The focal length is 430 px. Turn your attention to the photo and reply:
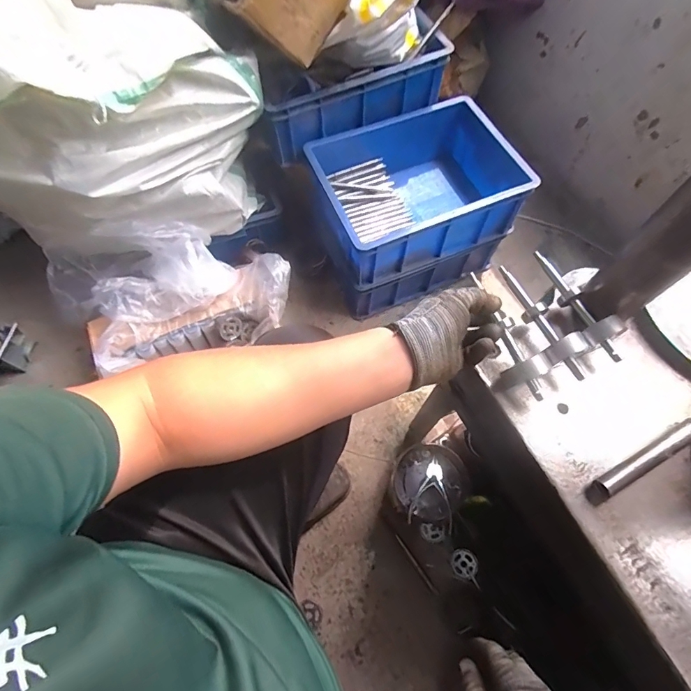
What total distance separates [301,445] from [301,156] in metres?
0.664

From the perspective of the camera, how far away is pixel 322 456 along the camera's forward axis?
0.484 meters

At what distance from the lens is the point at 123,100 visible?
0.624 metres

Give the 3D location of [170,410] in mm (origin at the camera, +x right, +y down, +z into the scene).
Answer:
(-153, 56, 372)

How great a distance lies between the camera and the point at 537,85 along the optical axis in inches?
44.17

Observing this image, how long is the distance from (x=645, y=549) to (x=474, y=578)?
42.7cm

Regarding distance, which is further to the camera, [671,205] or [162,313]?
[162,313]

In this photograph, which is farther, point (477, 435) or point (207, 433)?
point (477, 435)

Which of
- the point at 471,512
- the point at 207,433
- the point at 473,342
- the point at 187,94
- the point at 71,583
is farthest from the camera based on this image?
the point at 471,512

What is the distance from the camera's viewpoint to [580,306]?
51.1cm

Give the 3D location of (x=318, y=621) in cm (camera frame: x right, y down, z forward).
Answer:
(-4.9, 49.9, 77.0)

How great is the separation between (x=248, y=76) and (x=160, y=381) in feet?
1.968

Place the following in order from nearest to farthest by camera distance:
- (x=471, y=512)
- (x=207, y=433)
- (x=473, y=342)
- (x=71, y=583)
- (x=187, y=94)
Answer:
(x=71, y=583) < (x=207, y=433) < (x=473, y=342) < (x=187, y=94) < (x=471, y=512)

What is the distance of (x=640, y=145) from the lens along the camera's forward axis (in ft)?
3.173

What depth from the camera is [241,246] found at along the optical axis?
1024 mm

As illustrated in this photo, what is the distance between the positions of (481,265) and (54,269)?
973 millimetres

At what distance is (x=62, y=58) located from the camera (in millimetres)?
582

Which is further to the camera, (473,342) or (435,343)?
(473,342)

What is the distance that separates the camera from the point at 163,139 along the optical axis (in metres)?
0.710

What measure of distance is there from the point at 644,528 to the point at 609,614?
1.310 feet

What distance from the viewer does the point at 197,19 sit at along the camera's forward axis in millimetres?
695

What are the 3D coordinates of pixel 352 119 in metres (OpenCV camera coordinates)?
(0.014, -0.468, 0.882)

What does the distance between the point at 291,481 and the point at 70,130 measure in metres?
0.657
